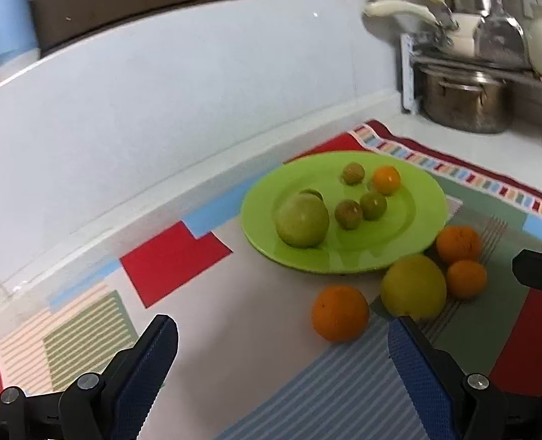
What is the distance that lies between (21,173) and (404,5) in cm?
58.0

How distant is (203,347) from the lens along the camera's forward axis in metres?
0.224

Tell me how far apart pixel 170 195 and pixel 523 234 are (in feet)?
1.310

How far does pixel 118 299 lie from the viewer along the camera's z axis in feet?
0.921

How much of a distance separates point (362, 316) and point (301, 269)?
7.2cm

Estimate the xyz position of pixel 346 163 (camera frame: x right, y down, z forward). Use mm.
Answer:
(98, -75, 391)

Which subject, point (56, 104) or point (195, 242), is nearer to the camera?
point (56, 104)

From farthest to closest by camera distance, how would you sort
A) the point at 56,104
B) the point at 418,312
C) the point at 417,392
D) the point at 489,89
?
the point at 489,89
the point at 56,104
the point at 418,312
the point at 417,392

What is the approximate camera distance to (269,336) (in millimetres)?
224

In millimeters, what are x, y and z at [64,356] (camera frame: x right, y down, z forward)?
(-204, 129, 229)

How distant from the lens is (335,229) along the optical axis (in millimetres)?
302

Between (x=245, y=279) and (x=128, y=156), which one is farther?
(x=128, y=156)

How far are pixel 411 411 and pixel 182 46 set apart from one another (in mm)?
391

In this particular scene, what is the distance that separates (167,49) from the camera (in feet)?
0.935

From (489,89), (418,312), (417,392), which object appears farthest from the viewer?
(489,89)

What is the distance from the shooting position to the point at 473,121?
1.446 feet

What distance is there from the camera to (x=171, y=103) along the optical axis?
316mm

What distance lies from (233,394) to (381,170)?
0.271 metres

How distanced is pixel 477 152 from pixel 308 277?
1.178ft

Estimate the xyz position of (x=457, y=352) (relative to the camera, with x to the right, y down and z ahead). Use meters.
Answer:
(0.132, 0.092, 0.175)

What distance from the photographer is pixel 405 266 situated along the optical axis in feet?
0.640

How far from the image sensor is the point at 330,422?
0.160 metres

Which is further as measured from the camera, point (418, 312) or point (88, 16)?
point (88, 16)
